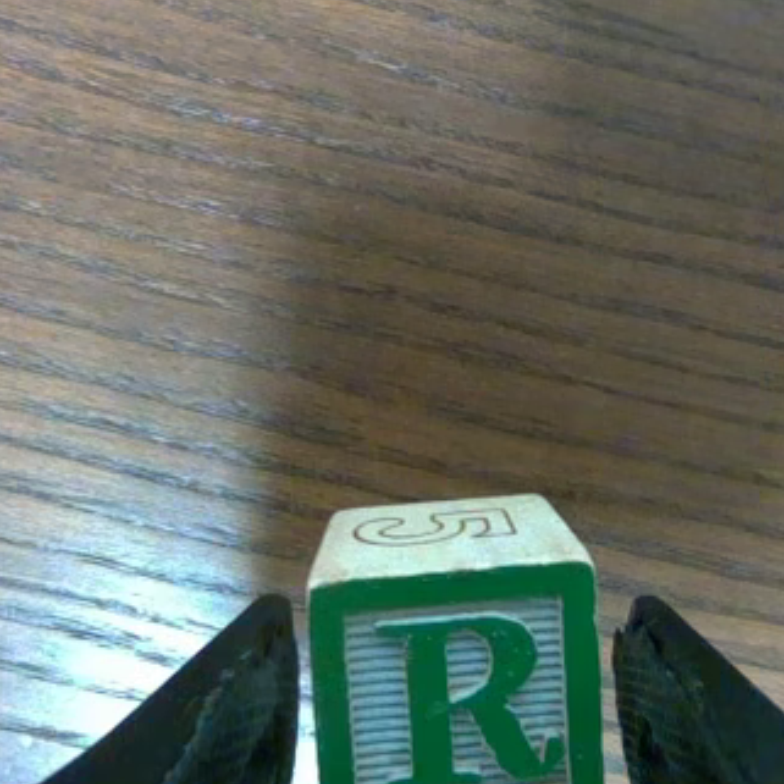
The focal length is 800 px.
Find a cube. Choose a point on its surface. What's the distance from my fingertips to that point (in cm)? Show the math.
Where the fingertips would meet: at (445, 642), depth: about 9.5 cm
Cube: at (455, 633), depth: about 8.0 cm
Ahead = object depth - fingertip depth = 8.0 - 9.5 = -1.5 cm
Right of the fingertips: about 0.1 cm
Down from the fingertips: about -0.6 cm
Distance = sqrt(ahead^2 + right^2 + down^2) = sqrt((-1.5)^2 + 0.1^2 + (-0.6)^2) = 1.6 cm
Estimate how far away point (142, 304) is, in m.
0.107
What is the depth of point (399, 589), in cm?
7.9
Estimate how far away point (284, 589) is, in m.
0.110
